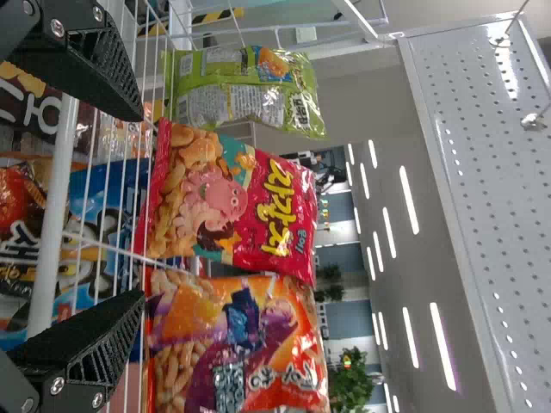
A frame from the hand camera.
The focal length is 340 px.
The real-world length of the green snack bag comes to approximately 0.215 meters.
